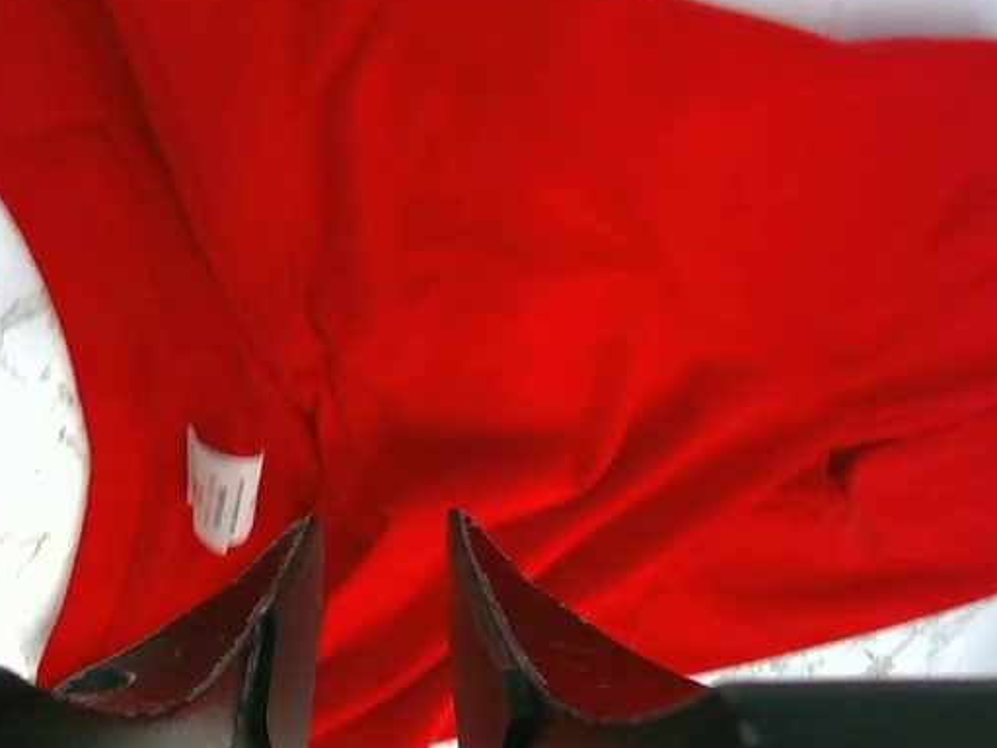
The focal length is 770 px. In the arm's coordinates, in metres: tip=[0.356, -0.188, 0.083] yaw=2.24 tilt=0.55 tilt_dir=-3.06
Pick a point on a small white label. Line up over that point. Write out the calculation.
Small white label: pixel (224, 482)
Spot straight below the gripper: (311, 427)
Error right in the image ≈ -0.025 m
Error up in the image ≈ -0.009 m
Image right, in the arm's axes = (cos(yaw), sin(yaw)) = (cos(2.24), sin(2.24)) = (-0.620, 0.784)
Image up, in the arm's axes = (-sin(yaw), cos(yaw)) = (-0.784, -0.620)
Move = error right × image right + error up × image up = -0.025 × (-0.620, 0.784) + (-0.009) × (-0.784, -0.620) = (0.023, -0.014) m
Target = tip + move = (0.356, -0.188) + (0.023, -0.014) = (0.379, -0.202) m
Distance to move = √(0.023² + (-0.014)²) = 0.027 m
Already lined up (within 0.02 m)? 0.027 ≥ 0.02, so no
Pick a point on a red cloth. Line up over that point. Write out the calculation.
Red cloth: pixel (618, 271)
Spot straight below the gripper: (311, 427)
Error right in the image ≈ 0.087 m
Error up in the image ≈ 0.034 m
Image right, in the arm's axes = (cos(yaw), sin(yaw)) = (cos(2.24), sin(2.24)) = (-0.620, 0.784)
Image up, in the arm's axes = (-sin(yaw), cos(yaw)) = (-0.784, -0.620)
Move = error right × image right + error up × image up = 0.087 × (-0.620, 0.784) + 0.034 × (-0.784, -0.620) = (-0.081, 0.047) m
Target = tip + move = (0.356, -0.188) + (-0.081, 0.047) = (0.275, -0.141) m
Distance to move = √((-0.081)² + 0.047²) = 0.094 m
Already lined up (within 0.02 m)? 0.094 ≥ 0.02, so no
